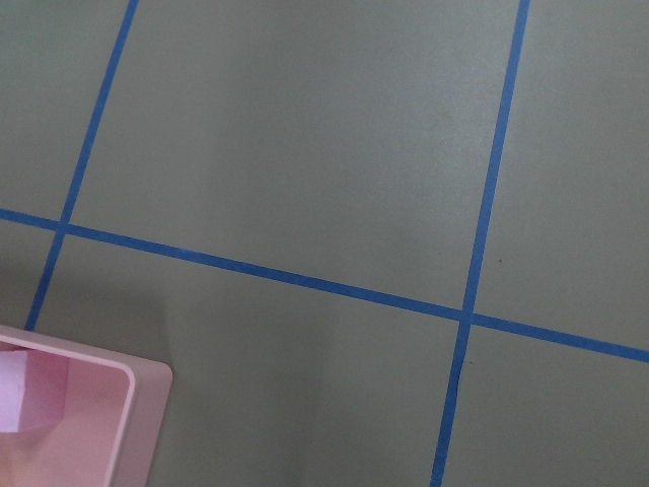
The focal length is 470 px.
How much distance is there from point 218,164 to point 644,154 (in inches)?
16.00

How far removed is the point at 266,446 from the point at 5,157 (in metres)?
0.39

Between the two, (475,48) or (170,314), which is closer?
(170,314)

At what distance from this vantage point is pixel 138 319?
43.9 centimetres

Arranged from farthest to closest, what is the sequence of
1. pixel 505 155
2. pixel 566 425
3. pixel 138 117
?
pixel 138 117, pixel 505 155, pixel 566 425

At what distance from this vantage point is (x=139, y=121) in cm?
47.5

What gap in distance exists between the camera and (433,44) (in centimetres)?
47.1

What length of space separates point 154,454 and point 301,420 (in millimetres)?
135

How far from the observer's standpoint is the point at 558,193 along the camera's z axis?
1.432 feet

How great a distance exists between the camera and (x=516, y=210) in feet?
1.43

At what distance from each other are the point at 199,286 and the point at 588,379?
358 millimetres

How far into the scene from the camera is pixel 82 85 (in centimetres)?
48.6

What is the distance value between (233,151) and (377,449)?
0.31 meters

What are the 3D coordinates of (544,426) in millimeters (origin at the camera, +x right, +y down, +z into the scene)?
(188, 159, 401)

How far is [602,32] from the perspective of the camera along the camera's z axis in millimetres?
463

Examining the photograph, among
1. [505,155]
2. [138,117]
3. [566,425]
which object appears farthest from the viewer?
[138,117]

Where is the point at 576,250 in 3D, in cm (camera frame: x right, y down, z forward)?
(22.9, 0.8, 42.6)

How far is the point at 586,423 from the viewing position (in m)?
0.40

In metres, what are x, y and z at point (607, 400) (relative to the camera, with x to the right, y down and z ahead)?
(0.244, 0.137, 0.401)

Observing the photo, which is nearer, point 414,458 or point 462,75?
point 414,458

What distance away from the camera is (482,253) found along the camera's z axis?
431mm

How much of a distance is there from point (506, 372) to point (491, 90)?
268 millimetres
